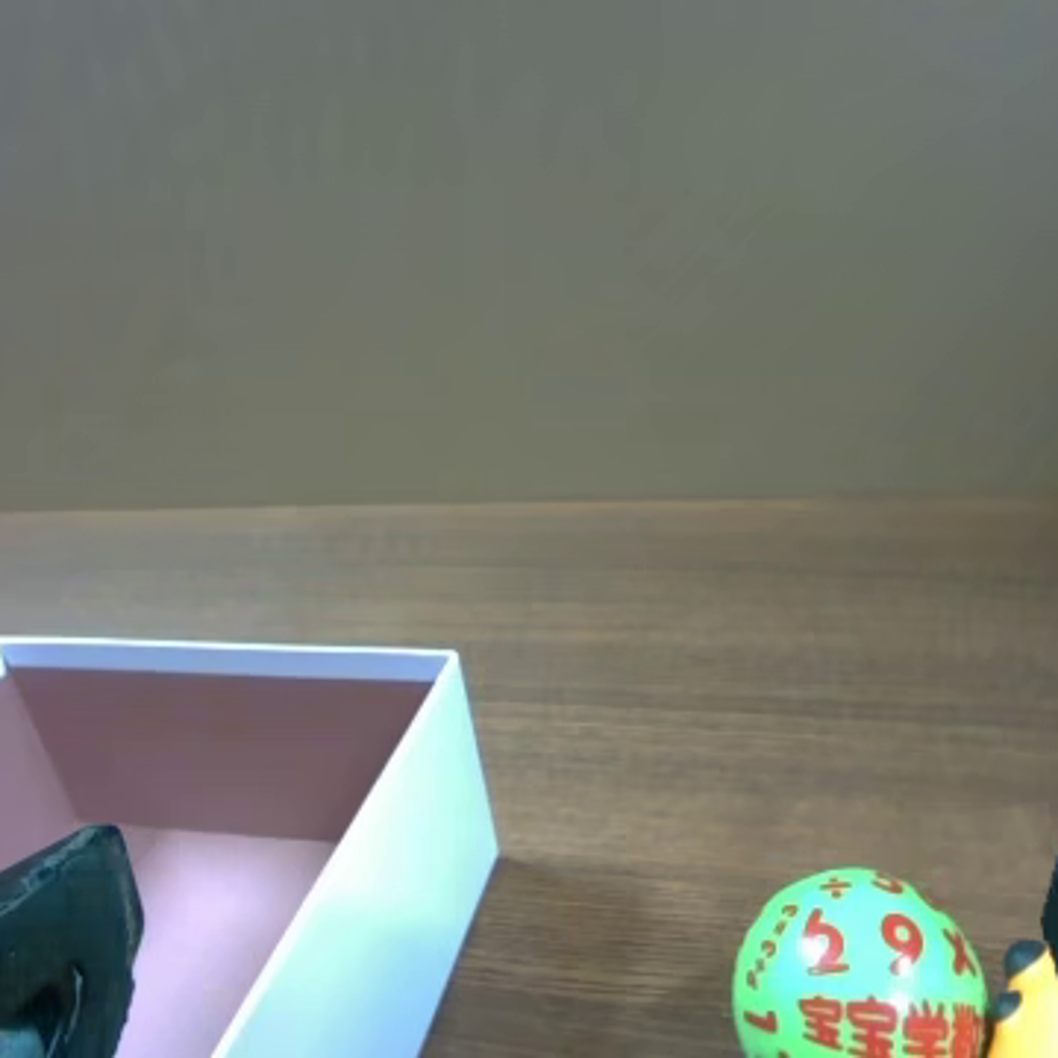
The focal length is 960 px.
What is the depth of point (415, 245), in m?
0.60
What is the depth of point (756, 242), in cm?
56.3
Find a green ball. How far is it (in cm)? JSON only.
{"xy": [853, 965], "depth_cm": 22.8}
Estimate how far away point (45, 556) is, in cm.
66.1
